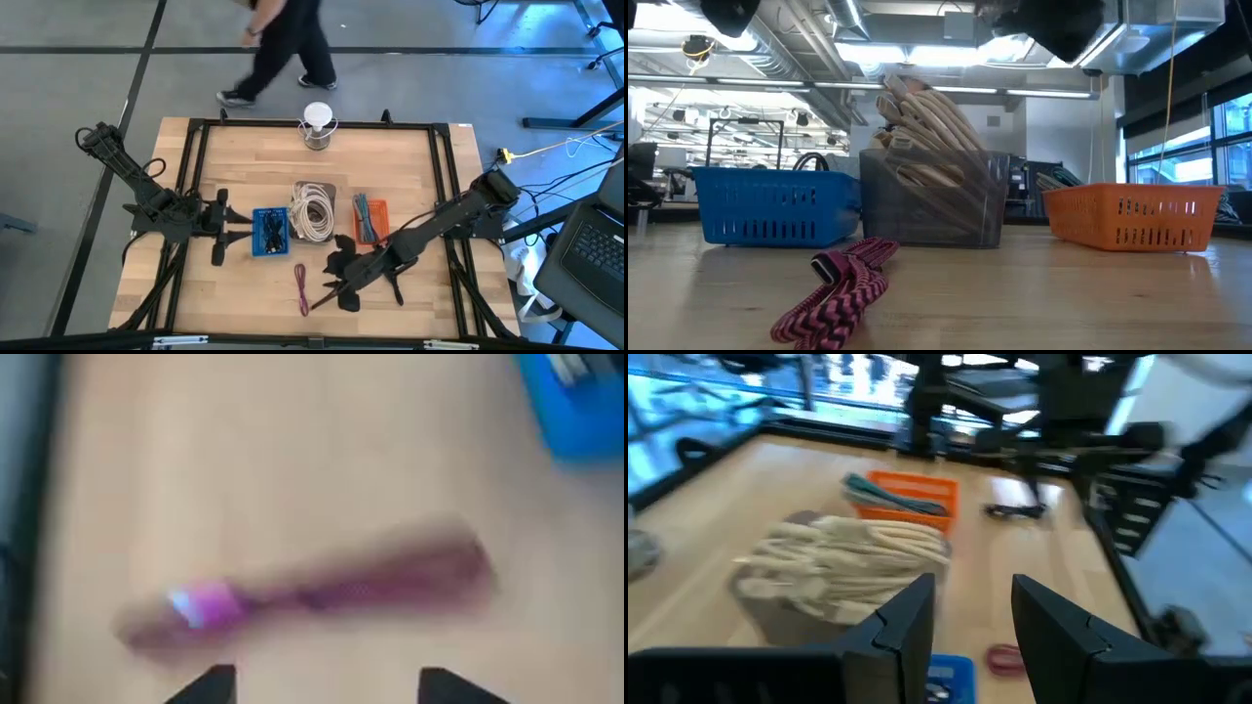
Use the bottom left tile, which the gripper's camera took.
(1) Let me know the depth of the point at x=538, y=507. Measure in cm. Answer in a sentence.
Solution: From where the picture was taken, the point at x=538, y=507 is about 27.0 centimeters away.
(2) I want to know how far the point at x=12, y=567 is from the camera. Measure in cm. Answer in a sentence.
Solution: From the lens, the point at x=12, y=567 is about 29.0 centimeters away.
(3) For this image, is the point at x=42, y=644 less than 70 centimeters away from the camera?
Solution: yes
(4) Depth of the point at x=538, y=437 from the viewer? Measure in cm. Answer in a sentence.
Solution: The distance from the camera to the point at x=538, y=437 is 28.6 centimeters.
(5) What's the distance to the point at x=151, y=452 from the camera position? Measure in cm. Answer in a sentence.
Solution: Looking through the camera, the point at x=151, y=452 is about 31.7 centimeters away.
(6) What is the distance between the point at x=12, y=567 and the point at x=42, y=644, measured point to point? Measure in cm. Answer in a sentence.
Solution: The estimated distance from the point at x=42, y=644 to the point at x=12, y=567 is 4.4 centimeters.
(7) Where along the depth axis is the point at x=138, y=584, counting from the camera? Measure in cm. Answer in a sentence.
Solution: Measured from the camera, the point at x=138, y=584 is 28.2 centimeters away.
